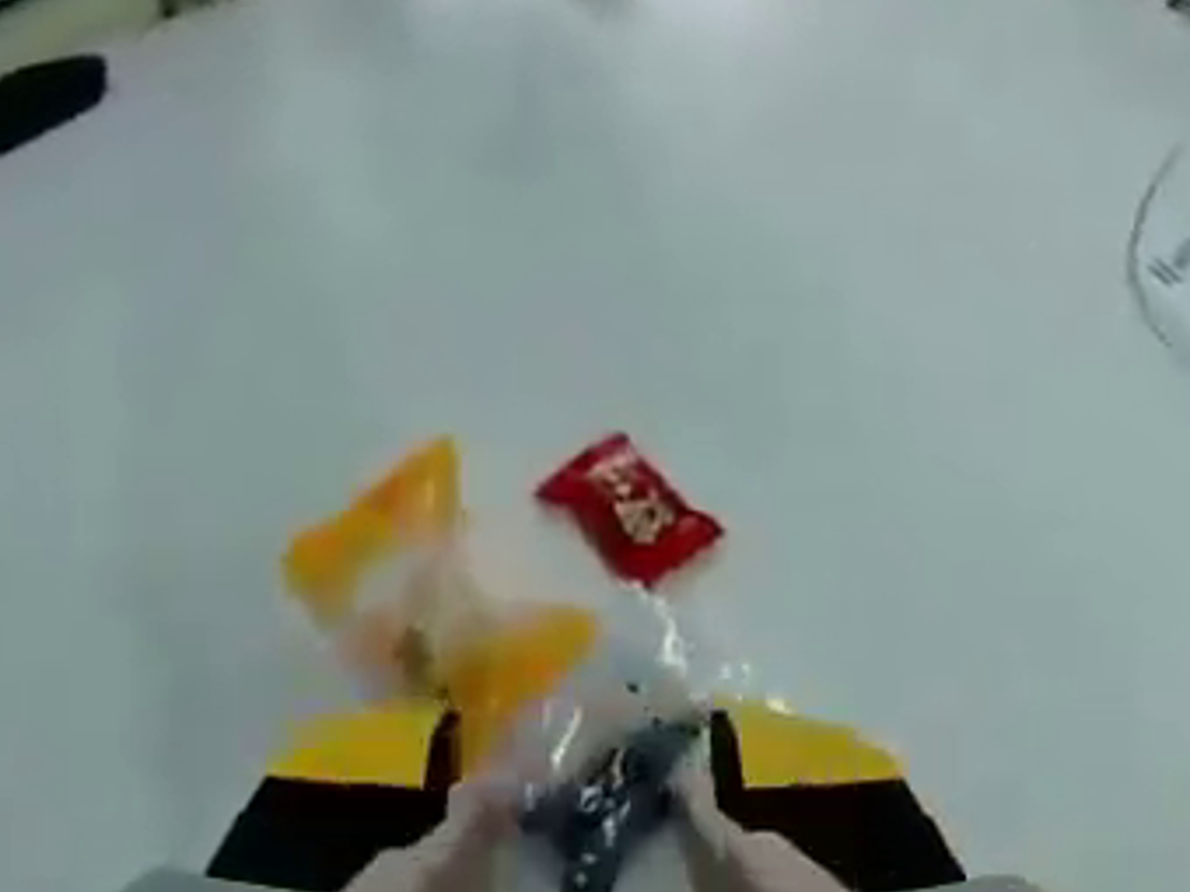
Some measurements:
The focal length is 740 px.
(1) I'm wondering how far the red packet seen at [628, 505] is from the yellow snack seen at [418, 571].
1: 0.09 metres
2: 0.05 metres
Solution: 2
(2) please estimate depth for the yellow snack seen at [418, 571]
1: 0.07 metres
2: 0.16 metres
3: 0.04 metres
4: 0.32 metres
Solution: 2
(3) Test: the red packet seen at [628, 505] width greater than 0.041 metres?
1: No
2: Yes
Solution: 1
